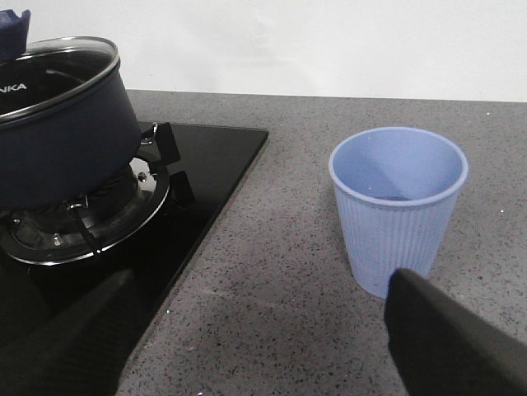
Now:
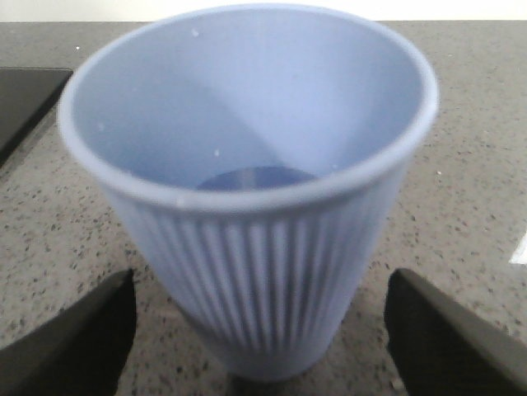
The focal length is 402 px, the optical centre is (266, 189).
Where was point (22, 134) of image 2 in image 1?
[247, 169]
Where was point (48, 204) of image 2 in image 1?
[267, 207]
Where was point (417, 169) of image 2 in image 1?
[488, 203]
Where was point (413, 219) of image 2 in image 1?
[480, 231]
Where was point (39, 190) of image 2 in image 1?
[261, 200]
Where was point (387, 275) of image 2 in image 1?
[458, 259]
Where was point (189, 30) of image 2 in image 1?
[367, 137]
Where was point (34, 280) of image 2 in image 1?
[268, 243]
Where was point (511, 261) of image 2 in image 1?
out of view
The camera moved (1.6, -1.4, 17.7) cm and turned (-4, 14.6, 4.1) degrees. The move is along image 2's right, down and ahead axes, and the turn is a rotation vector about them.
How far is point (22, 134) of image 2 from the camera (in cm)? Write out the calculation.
Match in image 1: (247, 169)
Lens distortion: small
Corrected for the turn = (247, 169) rotated by (4, -14.6, -4.1) degrees = (138, 144)
Shift in x = 138 - 22 = 116 px
Pixels from centre = 138 - 266 = -128 px
Depth = (focal length * move right - pixels from centre * move ahead) / shift = (402 * 1.6 - (-128) * 17.7) / 116 = (643.2 - (-2265.6)) / 116 = 2908.8 / 116 = 25.1 cm
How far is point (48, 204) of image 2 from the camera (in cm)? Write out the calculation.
Match in image 1: (267, 207)
Lens distortion: small
Corrected for the turn = (267, 207) rotated by (4, -14.6, -4.1) degrees = (163, 183)
Shift in x = 163 - 48 = 115 px
Pixels from centre = 163 - 266 = -103 px
Depth = (focal length * move right - pixels from centre * move ahead) / shift = (402 * 1.6 - (-103) * 17.7) / 115 = (643.2 - (-1823.1)) / 115 = 2466.3 / 115 = 21.4 cm
